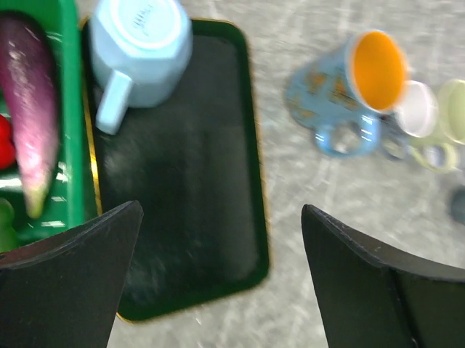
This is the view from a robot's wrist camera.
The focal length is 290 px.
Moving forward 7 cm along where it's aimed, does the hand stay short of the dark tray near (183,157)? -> Yes
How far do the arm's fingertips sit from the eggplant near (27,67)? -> Around 21.0 cm
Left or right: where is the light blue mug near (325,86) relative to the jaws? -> Right
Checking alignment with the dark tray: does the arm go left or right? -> Left
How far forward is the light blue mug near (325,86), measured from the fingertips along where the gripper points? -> Around 18.6 cm
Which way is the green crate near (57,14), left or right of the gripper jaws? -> Left
